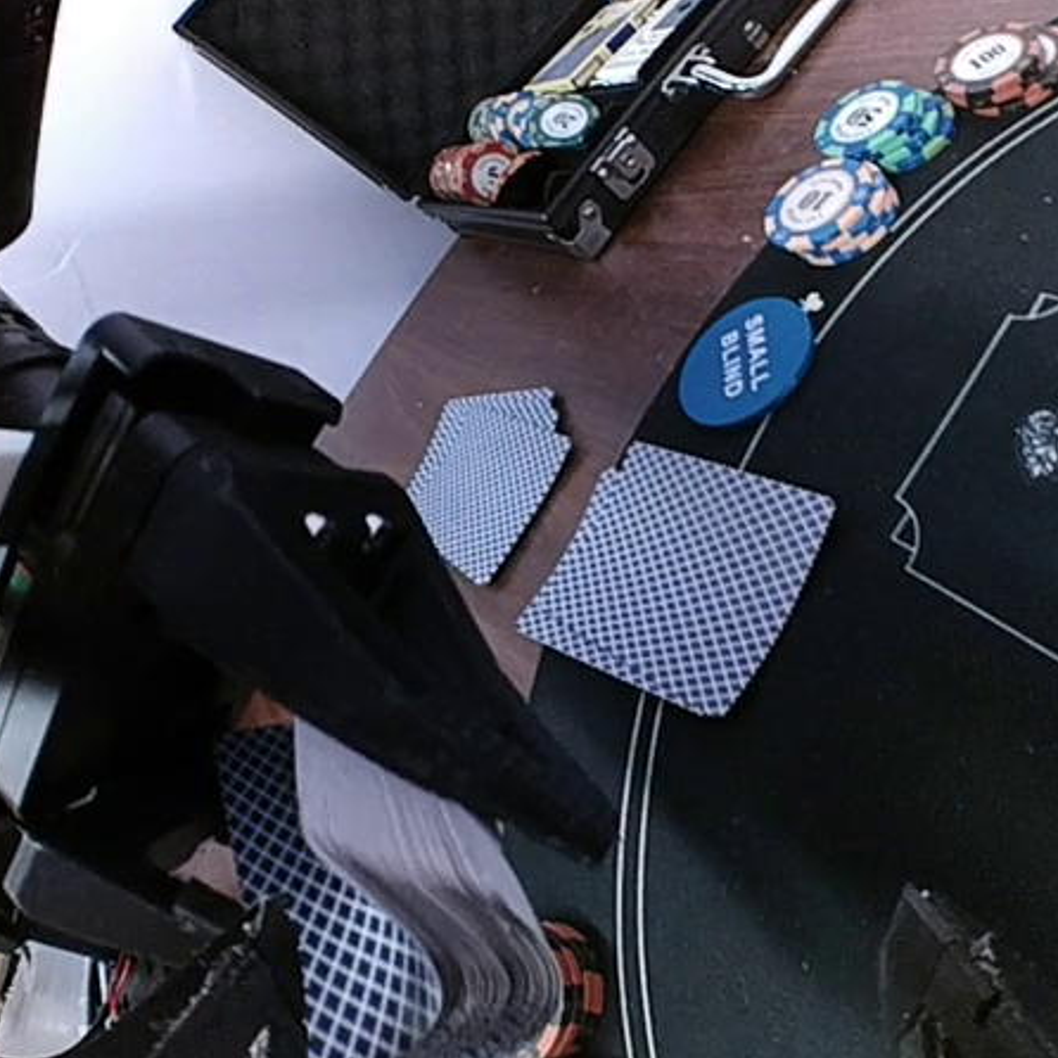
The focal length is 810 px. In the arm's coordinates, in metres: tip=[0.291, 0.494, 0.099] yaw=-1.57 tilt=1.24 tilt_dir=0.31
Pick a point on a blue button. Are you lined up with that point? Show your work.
Blue button: at (750, 361)
Spot straight below the gripper: (862, 983)
Offset right in the picture ≈ 0.006 m (measured parallel to the ground, though from here the point appears left of the landing spot)
Offset up in the picture ≈ 0.175 m
Picture right, in the arm's axes = (cos(yaw), sin(yaw)) = (cos(-1.57), sin(-1.57)) = (0.001, -1.000)
Picture up, in the arm's axes = (-sin(yaw), cos(yaw)) = (1.000, 0.001)
Move = offset right · picture right + offset up · picture up = 0.006 · (0.001, -1.000) + 0.175 · (1.000, 0.001) = (0.175, -0.006) m
New position = tip + move = (0.291, 0.494) + (0.175, -0.006) = (0.466, 0.488) m
Distance to move = √(0.175² + (-0.006)²) = 0.175 m
Lined up (within 0.02 m)? 0.175 ≥ 0.02, so no
